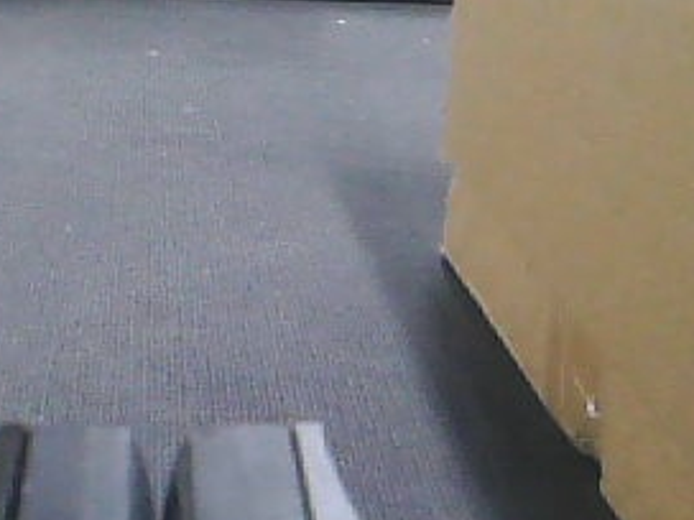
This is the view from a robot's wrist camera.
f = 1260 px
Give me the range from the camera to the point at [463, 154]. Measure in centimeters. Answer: 51.3 cm
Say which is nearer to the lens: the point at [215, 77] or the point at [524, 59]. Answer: The point at [524, 59]
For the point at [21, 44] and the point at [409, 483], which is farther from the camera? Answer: The point at [21, 44]
